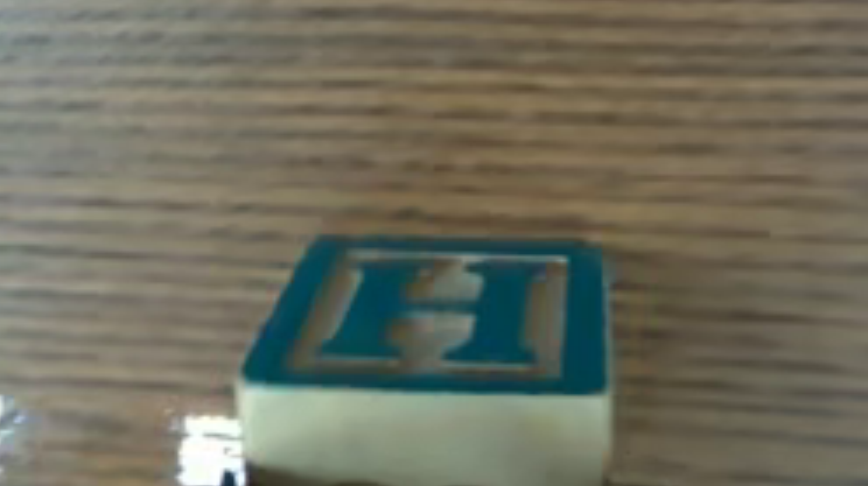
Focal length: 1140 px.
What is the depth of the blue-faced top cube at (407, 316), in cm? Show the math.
True size ≈ 2.9 cm
Endpoints: (274, 316), (607, 316)
Apparent size = 607 - 274 = 333 px
Distance = focal length × true size / apparent size = 1140 × 2.9 / 333 = 9.9 cm
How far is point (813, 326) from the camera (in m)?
0.115
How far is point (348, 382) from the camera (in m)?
0.090
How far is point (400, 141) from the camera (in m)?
0.114
